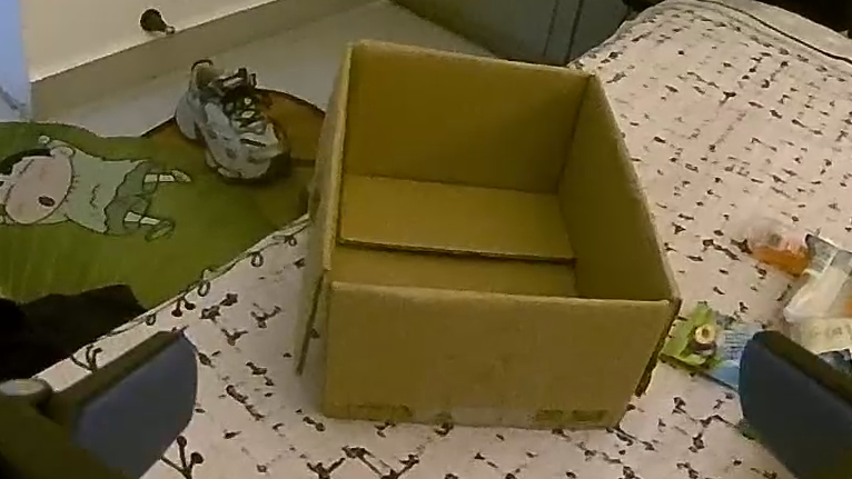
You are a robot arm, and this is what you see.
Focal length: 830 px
Prompt: which way does the spotted cloth at (x=743, y=105) move in the image to get to the cardboard box at (x=446, y=250), up or down?
Response: down

Prompt: Which side of the image would the spotted cloth at (x=743, y=105) move toward on its way to the cardboard box at (x=446, y=250), the left or the right?
Response: left

Prompt: Depth relative to the camera, the spotted cloth at (x=743, y=105) vs the cardboard box at (x=446, y=250): closer or farther?
Response: farther

Prompt: Would the cardboard box at (x=446, y=250) be too wide to fit between fingers spread 28 cm apart?
Response: no

